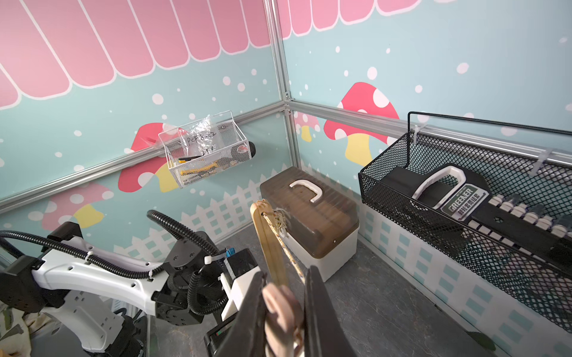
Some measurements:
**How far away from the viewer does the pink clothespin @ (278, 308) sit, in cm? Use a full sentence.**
Measured from the camera, the pink clothespin @ (278, 308) is 7 centimetres away.

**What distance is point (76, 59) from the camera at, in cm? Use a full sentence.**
The distance from the camera to point (76, 59) is 52 centimetres.

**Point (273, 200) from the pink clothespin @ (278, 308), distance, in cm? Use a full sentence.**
Point (273, 200) and the pink clothespin @ (278, 308) sit about 59 centimetres from each other.

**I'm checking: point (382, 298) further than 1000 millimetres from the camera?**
nope

